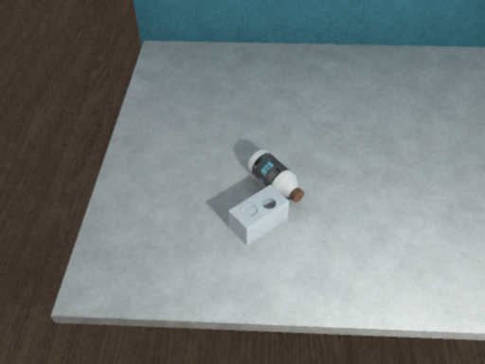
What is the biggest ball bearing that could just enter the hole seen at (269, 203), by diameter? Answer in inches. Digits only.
1.1
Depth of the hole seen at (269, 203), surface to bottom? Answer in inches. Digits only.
1.0
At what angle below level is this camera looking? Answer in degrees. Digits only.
47
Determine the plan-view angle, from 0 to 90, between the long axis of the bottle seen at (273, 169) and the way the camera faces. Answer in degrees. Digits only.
37
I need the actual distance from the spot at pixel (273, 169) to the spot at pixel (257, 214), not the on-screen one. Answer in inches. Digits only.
5.1
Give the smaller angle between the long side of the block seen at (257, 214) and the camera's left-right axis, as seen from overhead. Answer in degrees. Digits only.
39
